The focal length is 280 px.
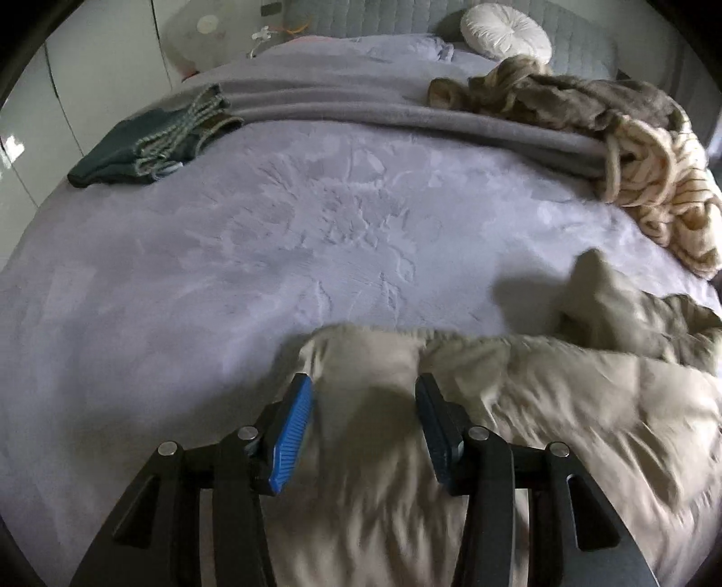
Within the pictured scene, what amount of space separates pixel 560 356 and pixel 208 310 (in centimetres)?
20.1

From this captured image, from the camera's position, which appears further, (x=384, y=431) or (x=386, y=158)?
(x=386, y=158)

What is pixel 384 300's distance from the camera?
0.556 ft

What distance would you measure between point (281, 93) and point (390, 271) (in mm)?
386

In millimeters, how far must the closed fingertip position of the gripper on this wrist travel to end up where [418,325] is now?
51

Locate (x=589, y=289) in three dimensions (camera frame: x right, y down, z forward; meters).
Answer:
(0.136, -0.009, 0.125)

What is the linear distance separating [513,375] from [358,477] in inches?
3.12

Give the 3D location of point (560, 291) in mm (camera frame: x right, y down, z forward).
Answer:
(156, -10, 177)

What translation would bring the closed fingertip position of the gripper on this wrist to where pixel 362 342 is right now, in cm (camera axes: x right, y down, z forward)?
(0.1, -1.6, 0.6)

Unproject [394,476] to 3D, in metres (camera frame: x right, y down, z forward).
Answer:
(0.013, 0.068, 0.095)

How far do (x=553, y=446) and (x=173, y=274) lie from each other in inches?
9.45

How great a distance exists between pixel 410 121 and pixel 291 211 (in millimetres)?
209

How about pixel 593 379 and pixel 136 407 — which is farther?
pixel 136 407

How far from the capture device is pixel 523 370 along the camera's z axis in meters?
0.106

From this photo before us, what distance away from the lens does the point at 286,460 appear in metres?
0.072

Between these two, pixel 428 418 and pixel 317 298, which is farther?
pixel 317 298

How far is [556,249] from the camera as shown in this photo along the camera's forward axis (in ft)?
0.661

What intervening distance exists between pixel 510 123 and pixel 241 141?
33.7cm

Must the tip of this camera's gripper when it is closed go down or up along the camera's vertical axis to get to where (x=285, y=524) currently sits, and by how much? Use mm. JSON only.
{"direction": "down", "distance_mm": 64}

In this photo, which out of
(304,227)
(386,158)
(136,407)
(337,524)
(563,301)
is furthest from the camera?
(386,158)

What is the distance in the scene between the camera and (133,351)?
0.463ft

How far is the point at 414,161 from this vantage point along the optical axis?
0.842 ft

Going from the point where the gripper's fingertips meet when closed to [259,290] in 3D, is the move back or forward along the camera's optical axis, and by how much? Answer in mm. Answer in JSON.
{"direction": "forward", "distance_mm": 40}

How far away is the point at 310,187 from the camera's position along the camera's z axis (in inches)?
8.93

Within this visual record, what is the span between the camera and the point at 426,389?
0.098m

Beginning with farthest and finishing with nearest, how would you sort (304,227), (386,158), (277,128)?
(277,128), (386,158), (304,227)

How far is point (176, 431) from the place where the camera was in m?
0.121
